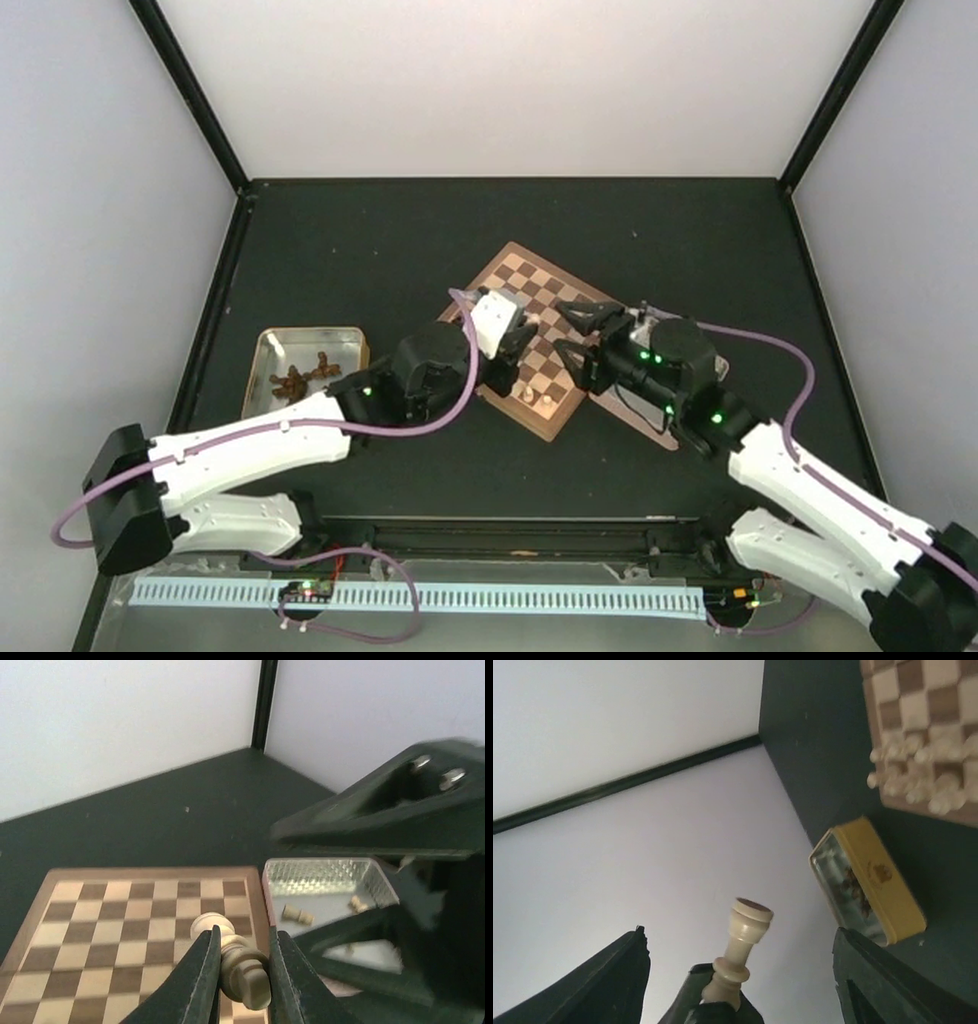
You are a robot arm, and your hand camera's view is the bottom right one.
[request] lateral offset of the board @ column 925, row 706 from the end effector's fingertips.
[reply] The side-to-side move that centers the gripper on the board @ column 925, row 706 is 15.6 cm right.
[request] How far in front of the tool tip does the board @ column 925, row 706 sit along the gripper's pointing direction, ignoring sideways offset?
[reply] To be level with the board @ column 925, row 706, the gripper must still advance 20.5 cm.
